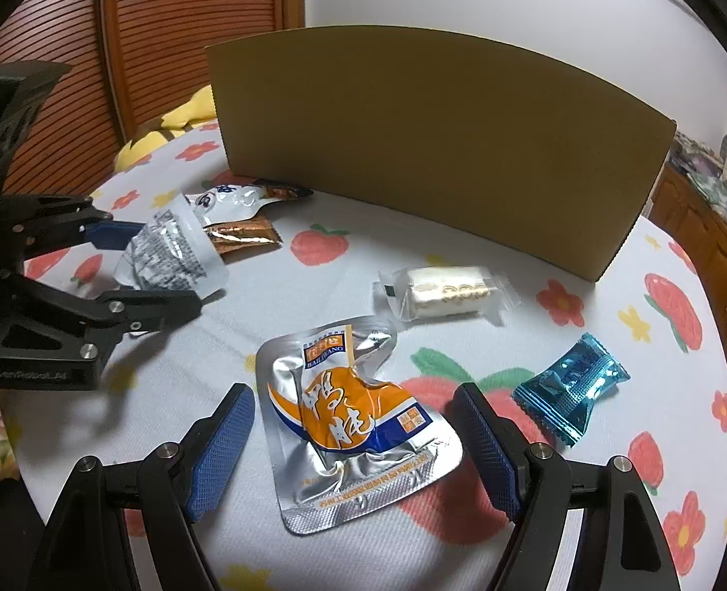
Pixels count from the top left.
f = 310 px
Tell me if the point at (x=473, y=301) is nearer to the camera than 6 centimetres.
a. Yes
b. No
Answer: b
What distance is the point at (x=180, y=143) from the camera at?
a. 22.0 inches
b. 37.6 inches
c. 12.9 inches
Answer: c
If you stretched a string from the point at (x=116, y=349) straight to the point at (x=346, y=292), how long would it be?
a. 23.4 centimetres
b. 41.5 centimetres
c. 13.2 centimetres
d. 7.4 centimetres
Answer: c
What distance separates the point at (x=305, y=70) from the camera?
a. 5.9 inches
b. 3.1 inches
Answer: a
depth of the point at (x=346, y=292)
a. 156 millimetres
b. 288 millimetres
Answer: a
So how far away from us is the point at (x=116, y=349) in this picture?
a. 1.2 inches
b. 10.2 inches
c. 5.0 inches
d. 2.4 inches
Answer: c
